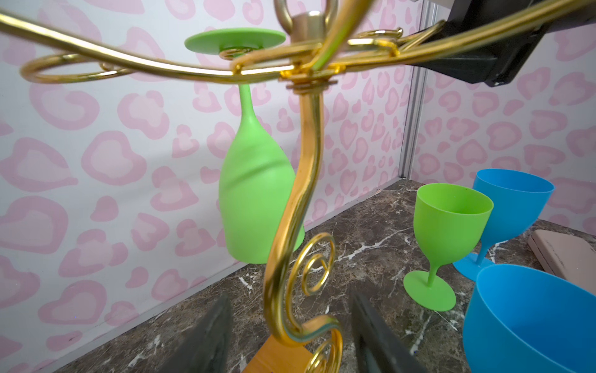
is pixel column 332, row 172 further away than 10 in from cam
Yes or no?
Yes.
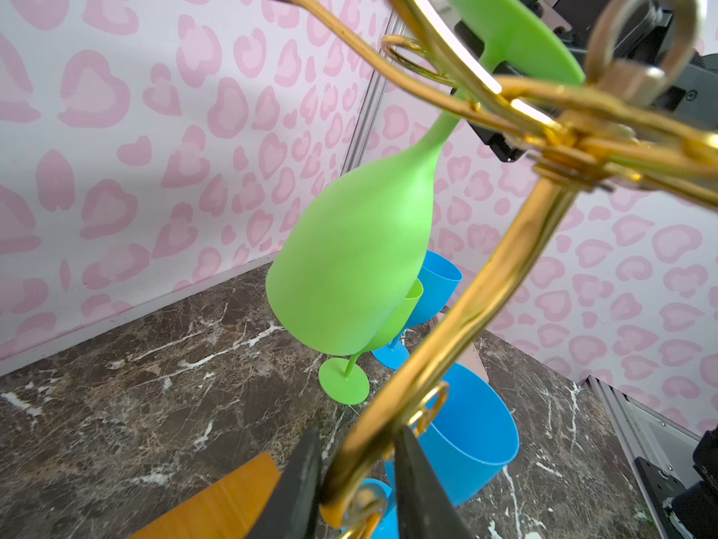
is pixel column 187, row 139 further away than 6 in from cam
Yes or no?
Yes.
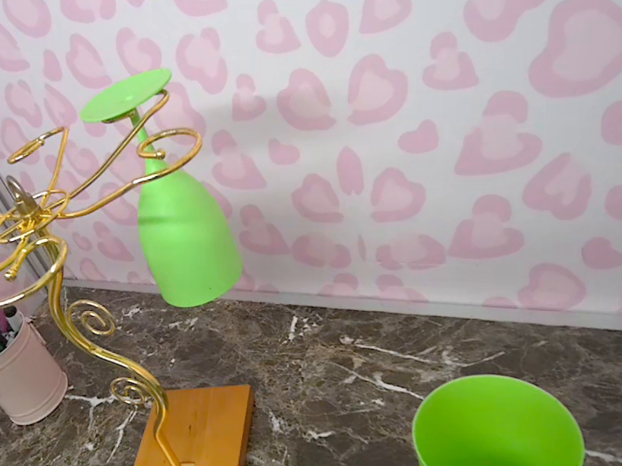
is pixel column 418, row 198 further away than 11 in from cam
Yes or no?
Yes.
